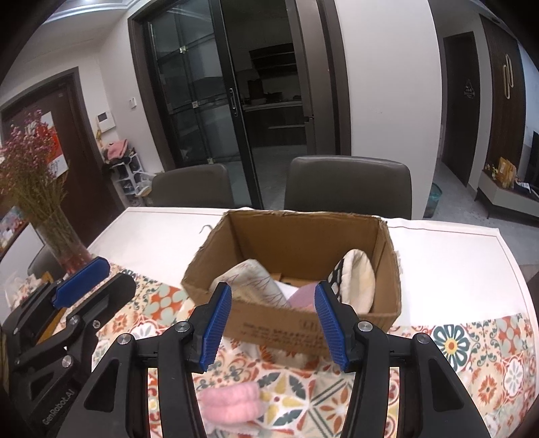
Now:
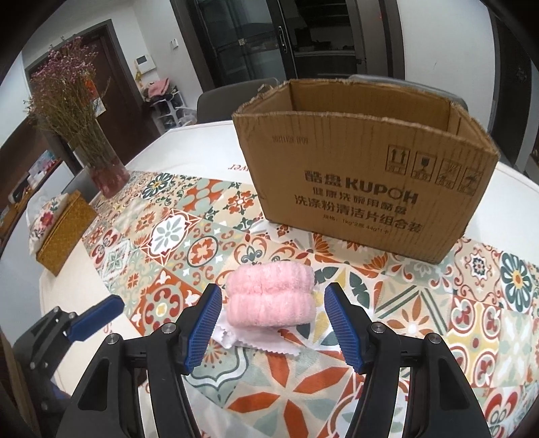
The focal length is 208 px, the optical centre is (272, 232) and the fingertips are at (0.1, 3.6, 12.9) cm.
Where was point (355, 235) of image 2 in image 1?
[291, 348]
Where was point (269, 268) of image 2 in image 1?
[226, 392]
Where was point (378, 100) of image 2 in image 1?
[308, 226]
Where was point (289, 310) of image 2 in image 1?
[244, 414]
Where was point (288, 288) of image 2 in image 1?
[241, 402]
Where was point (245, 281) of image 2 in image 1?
[212, 399]
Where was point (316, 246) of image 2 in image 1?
[262, 356]
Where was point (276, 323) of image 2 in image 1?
[237, 421]
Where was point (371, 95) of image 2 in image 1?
[301, 223]
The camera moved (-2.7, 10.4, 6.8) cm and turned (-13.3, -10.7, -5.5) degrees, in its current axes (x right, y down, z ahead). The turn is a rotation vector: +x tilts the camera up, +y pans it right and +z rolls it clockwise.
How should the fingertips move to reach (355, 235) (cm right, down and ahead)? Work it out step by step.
In image 1: (291, 348)
Lens distortion: too large to triangulate
Depth by eye ≈ 21.6 cm
Right of the camera ≈ 9.1 cm
Down from the camera ≈ 0.3 cm
From the fingertips = (right, down, depth) - fingertips = (9.1, 0.3, 21.6) - (0.1, 3.6, 12.9) = (9.0, -3.3, 8.7) cm
Between the fingers? no
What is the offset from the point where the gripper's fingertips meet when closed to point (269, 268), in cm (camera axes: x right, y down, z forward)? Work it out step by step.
In image 1: (226, 392)
Lens distortion: too large to triangulate
Depth by eye ≈ 15.8 cm
Right of the camera = (x - centre x) * depth / focal length = (269 - 272) * 15.8 / 208 = -0.2 cm
Down from the camera = (y - centre y) * depth / focal length = (268 - 232) * 15.8 / 208 = 2.7 cm
From the fingertips = (right, down, depth) - fingertips = (-0.2, 2.7, 15.8) - (0.1, 3.6, 12.9) = (-0.3, -0.9, 2.9) cm
Between the fingers? no
